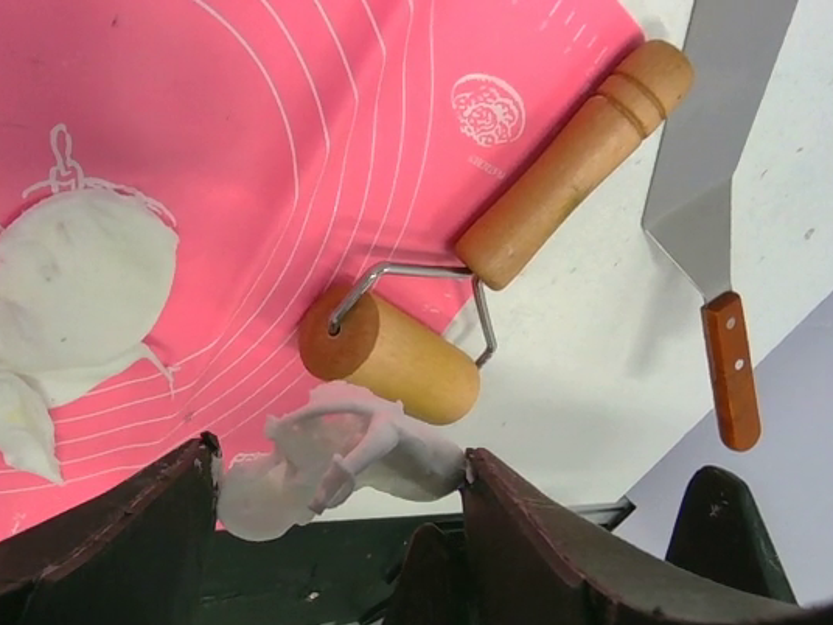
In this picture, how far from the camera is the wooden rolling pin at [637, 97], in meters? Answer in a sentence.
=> From where the picture was taken, the wooden rolling pin at [637, 97] is about 0.260 m away.
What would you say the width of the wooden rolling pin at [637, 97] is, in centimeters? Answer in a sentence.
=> The real-world width of the wooden rolling pin at [637, 97] is close to 2.5 cm.
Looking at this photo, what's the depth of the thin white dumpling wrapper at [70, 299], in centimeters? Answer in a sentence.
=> The range from the camera to the thin white dumpling wrapper at [70, 299] is 21.1 cm.
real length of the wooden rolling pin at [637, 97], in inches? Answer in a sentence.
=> The longest visible dimension of the wooden rolling pin at [637, 97] is 4.5 in.
